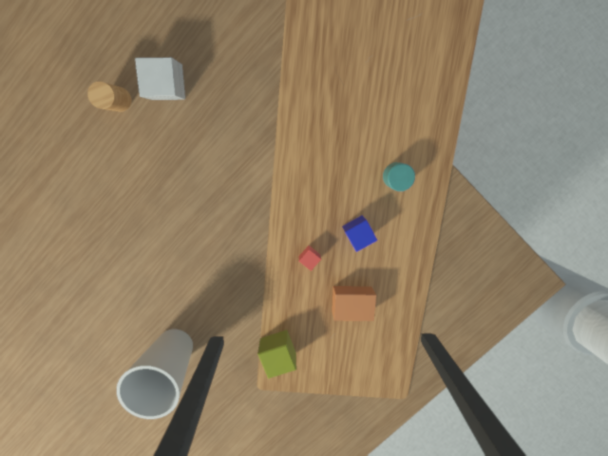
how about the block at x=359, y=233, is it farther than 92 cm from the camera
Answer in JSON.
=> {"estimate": false}
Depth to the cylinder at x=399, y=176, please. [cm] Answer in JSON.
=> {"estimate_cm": 40.0}
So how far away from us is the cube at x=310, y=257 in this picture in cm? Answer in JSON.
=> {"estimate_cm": 42.6}
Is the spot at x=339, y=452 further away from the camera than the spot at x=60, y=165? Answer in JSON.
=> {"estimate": true}
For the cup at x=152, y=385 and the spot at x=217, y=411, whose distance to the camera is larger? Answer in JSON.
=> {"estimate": "spot at x=217, y=411"}
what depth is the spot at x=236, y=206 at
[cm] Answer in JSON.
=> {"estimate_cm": 43.0}
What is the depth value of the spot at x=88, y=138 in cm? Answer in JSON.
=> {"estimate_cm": 40.6}
